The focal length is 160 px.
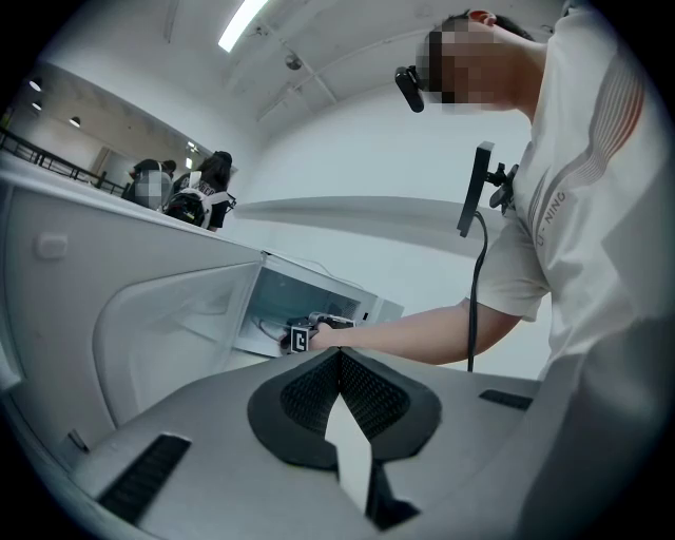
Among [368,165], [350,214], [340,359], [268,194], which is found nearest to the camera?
[340,359]

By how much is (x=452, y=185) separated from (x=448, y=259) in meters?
0.333

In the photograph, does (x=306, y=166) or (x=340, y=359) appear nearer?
(x=340, y=359)

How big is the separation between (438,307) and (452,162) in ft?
2.227

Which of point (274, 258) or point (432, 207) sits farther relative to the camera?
point (432, 207)

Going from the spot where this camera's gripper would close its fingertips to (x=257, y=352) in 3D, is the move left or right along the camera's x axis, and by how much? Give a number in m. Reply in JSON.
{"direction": "left", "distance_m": 0.207}

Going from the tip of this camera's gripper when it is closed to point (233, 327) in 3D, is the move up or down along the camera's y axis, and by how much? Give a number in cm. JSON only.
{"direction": "down", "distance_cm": 6.8}

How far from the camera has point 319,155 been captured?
1.190 metres

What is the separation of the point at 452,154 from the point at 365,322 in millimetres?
875

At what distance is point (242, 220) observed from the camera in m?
2.161

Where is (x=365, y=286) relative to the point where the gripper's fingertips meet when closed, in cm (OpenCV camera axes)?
(13.3, 3.6, 72.2)

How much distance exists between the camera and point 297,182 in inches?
48.02

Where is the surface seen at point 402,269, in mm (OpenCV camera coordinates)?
(312, 0, 748)

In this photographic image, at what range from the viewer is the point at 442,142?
2.040 ft

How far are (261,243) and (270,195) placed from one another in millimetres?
505

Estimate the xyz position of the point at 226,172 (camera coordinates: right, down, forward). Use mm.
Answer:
(-837, -724, 930)

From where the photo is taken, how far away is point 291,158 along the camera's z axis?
4.867 ft

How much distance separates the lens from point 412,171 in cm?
67.5

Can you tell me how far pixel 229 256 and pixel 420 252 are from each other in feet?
2.541

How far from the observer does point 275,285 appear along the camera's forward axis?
0.564 metres

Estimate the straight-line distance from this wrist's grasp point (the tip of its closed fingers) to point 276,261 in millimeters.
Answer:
282

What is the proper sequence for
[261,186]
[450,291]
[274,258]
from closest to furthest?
1. [274,258]
2. [450,291]
3. [261,186]

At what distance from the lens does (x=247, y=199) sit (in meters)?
1.857

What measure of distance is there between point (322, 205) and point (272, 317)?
875 millimetres

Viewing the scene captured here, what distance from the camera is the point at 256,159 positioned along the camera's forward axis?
8.032 ft

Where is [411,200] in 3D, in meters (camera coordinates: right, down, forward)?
(0.335, -0.316, 0.661)

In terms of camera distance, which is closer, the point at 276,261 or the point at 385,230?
the point at 276,261
